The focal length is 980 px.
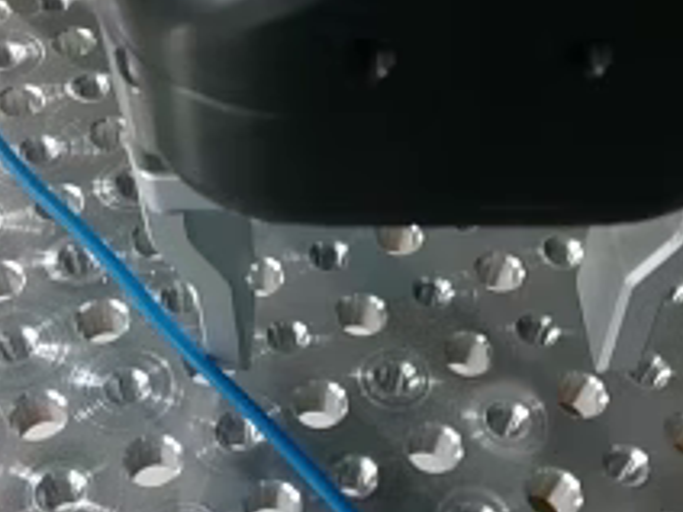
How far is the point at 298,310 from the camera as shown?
173 mm

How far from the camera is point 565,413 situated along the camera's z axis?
0.539ft

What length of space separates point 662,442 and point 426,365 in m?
0.041

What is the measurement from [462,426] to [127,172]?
8.1 cm

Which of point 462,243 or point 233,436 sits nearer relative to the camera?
point 233,436

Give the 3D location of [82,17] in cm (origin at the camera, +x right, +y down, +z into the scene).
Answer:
(-5.6, -5.1, 21.6)

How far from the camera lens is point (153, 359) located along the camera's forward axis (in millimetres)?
164

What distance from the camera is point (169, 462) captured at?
6.07 inches

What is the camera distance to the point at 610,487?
0.513 feet

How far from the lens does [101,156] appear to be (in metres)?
0.191

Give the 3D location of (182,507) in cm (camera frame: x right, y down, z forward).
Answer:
(-2.4, 3.8, 14.8)

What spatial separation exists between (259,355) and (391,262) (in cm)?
3.2

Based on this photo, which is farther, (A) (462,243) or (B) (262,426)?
(A) (462,243)

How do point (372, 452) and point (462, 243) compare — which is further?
point (462, 243)

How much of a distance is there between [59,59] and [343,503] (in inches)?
4.48

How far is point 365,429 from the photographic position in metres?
0.159

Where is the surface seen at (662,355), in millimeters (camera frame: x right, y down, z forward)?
(57, 18, 173)

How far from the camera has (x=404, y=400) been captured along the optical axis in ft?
0.535

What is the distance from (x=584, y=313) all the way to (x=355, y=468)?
0.167 feet

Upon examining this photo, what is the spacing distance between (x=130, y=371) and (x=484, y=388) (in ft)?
0.196

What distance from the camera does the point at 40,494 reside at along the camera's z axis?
14.8 centimetres
